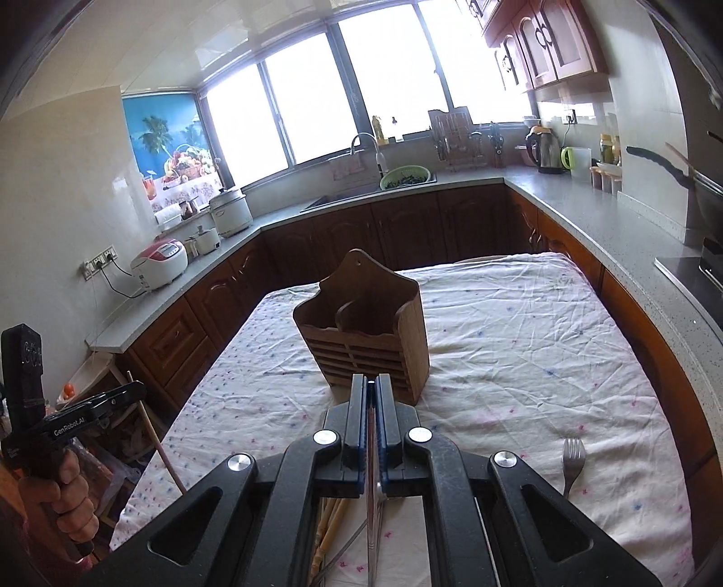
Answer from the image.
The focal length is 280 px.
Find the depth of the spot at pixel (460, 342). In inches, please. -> 16.3 inches
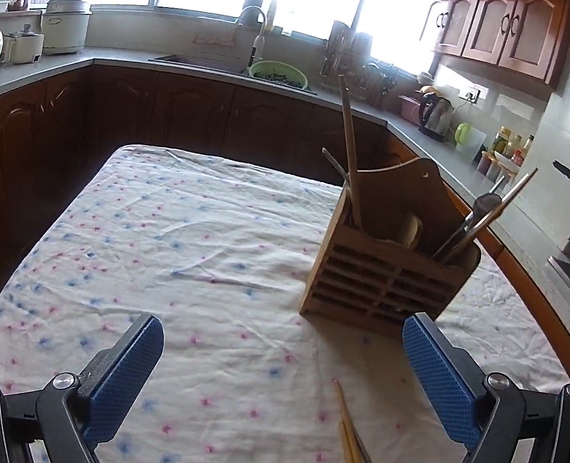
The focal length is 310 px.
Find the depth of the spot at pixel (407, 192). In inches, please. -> 12.0 inches
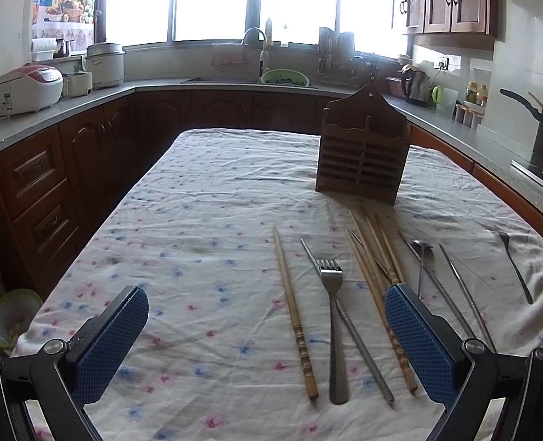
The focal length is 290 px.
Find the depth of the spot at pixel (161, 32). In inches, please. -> 73.2 inches
